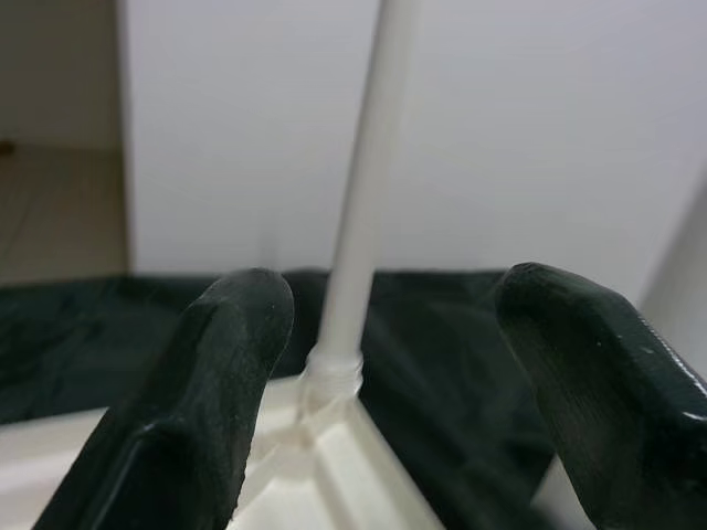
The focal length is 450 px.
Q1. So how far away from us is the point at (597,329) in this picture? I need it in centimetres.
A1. 6.8

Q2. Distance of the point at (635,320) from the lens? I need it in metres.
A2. 0.068

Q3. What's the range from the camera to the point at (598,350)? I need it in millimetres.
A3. 66

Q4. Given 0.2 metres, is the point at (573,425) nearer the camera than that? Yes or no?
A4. yes

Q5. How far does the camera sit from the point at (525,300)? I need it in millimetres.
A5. 89

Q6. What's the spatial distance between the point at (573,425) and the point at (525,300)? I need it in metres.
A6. 0.025

